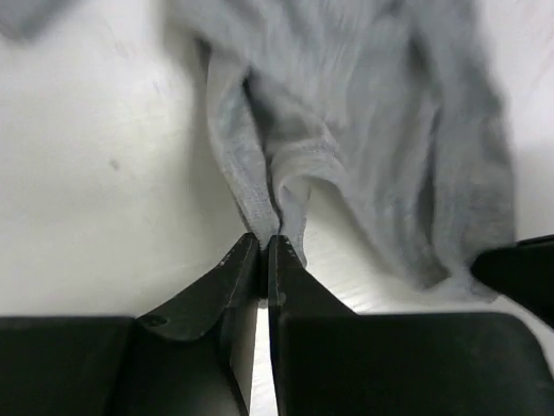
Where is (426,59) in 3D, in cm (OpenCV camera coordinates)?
(7.6, -7.6, 20.8)

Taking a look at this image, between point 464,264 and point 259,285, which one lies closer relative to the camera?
point 259,285

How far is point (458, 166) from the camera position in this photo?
0.692 ft

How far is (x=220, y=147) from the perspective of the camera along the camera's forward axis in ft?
0.550

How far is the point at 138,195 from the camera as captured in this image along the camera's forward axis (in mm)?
182

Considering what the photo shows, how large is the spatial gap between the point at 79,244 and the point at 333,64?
137 millimetres

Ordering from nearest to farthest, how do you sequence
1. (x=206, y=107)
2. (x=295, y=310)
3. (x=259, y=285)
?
(x=295, y=310), (x=259, y=285), (x=206, y=107)

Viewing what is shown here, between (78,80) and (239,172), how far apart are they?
82 millimetres

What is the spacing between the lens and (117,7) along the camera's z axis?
0.592 ft

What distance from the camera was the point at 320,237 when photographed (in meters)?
0.210

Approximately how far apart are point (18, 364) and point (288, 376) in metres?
0.021

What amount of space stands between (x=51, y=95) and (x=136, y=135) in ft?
0.123

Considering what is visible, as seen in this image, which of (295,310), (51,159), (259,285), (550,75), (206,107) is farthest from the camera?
(550,75)

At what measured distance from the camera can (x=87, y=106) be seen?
0.576 feet

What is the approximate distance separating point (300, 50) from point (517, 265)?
0.140 meters

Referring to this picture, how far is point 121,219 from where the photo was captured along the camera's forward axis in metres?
0.179

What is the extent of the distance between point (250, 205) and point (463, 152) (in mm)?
122

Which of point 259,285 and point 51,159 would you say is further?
point 51,159

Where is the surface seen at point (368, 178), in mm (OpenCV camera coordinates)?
(45, -15, 203)

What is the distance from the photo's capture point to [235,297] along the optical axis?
90 mm

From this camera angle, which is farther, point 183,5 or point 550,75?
point 550,75

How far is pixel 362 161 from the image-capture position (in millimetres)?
201

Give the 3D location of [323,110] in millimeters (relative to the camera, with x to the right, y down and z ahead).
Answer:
(21, -45, 189)
